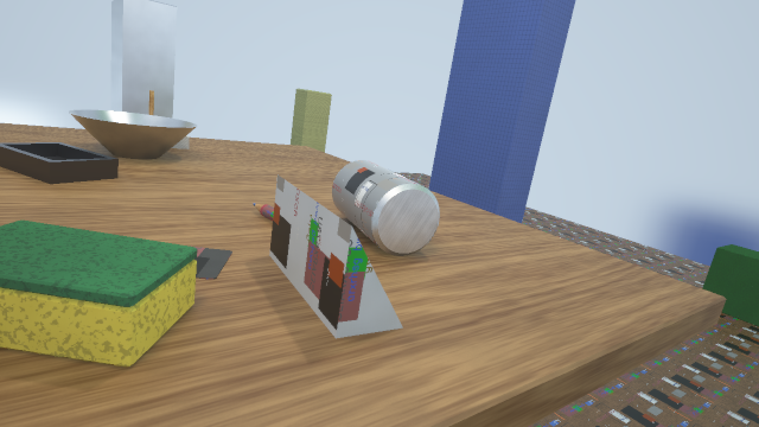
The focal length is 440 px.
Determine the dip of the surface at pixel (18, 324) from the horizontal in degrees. 90
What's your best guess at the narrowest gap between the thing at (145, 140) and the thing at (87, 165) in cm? 4.3
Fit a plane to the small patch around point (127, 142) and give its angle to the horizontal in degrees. 46
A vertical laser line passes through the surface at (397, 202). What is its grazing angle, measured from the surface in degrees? 1
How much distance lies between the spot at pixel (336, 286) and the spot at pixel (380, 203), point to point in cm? 13.6
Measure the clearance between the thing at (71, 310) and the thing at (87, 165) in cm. 23.2
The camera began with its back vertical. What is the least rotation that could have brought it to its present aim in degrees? 14
